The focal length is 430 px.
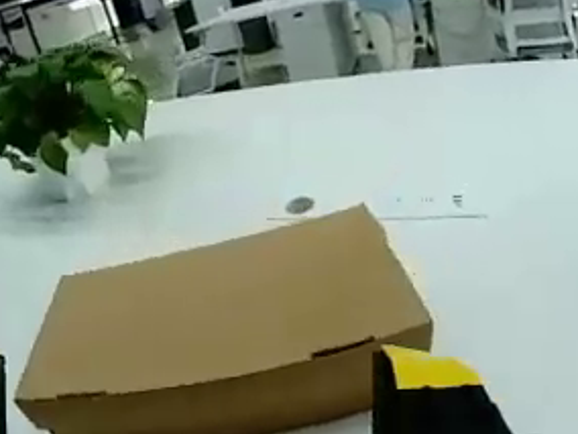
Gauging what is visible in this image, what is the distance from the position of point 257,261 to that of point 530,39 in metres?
2.487

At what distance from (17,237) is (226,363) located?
604 millimetres

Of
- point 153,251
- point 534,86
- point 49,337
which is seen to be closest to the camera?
point 49,337

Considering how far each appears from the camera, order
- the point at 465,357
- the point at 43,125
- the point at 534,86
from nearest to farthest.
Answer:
the point at 465,357 → the point at 43,125 → the point at 534,86

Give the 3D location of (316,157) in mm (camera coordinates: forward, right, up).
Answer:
(691, 46, 94)

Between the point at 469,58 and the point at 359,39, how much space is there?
3.687 ft

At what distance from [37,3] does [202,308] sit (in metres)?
5.784

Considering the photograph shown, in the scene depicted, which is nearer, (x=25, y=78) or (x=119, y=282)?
(x=119, y=282)

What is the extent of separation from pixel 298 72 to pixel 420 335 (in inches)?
126.01

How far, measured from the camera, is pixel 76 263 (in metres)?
0.559

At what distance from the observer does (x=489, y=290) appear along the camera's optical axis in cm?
38.2

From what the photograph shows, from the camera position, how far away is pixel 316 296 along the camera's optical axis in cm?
30.0

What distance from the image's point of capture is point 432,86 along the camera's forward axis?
0.853 metres

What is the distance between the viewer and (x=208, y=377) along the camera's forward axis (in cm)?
25.3

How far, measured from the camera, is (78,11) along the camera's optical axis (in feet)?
15.346

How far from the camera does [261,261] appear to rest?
345 millimetres

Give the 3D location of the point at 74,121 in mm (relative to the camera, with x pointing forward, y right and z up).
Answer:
(647, -360, 160)

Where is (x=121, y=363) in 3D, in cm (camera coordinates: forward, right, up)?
(27.2, -11.2, -10.6)

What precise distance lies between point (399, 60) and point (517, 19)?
0.878 m

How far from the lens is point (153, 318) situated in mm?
307

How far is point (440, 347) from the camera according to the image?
1.135ft

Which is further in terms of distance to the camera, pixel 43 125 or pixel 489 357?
pixel 43 125

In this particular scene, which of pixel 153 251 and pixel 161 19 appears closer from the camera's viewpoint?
pixel 153 251
